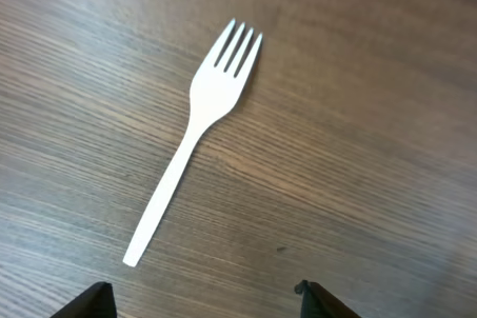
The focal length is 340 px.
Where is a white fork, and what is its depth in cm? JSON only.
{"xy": [217, 83], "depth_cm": 19.2}
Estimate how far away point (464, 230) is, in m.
0.219
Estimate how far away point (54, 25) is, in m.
0.203
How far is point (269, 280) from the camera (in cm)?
23.2
